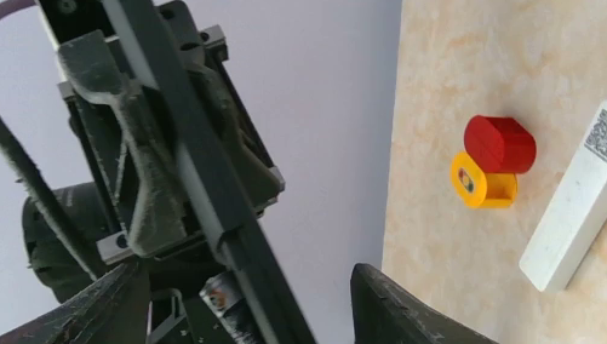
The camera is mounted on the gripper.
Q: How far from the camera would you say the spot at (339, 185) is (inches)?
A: 30.3 inches
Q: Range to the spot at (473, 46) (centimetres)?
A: 55.6 centimetres
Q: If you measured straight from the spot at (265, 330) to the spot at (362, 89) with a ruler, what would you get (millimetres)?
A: 668 millimetres
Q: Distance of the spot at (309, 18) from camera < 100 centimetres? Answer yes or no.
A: Yes
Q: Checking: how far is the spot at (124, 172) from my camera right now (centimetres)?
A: 18.0 centimetres
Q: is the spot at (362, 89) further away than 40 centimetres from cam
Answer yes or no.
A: Yes
